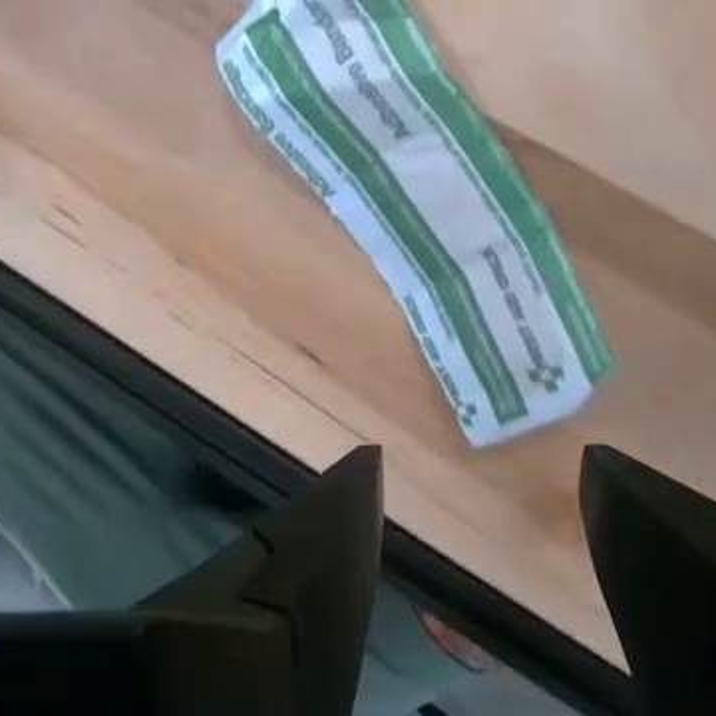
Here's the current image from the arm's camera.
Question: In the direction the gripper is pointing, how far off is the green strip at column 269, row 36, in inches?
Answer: 1.1 in.

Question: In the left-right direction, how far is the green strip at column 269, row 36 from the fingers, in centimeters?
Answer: 3.9 cm left.

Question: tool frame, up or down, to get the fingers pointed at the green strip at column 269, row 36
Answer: Up.

